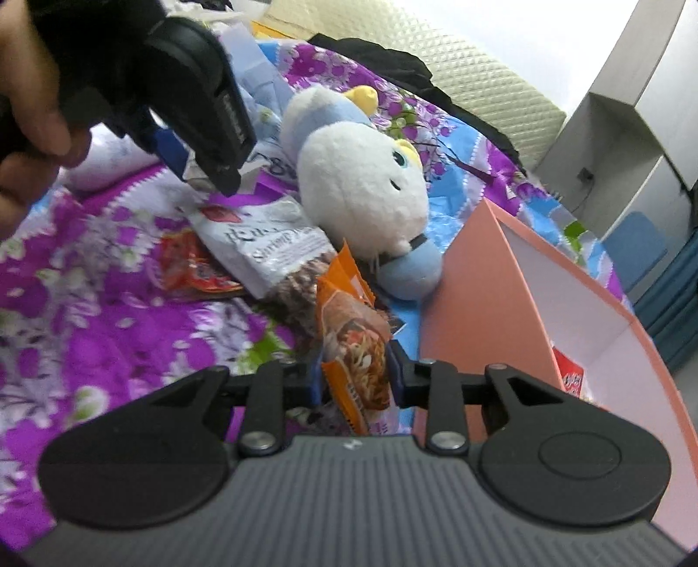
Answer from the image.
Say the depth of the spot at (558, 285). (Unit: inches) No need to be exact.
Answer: roughly 13 in
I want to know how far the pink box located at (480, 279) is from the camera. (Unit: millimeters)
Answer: roughly 225 mm
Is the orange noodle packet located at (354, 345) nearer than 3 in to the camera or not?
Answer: no
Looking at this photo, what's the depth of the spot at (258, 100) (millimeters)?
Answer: roughly 384 mm
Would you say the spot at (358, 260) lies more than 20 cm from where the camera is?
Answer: yes
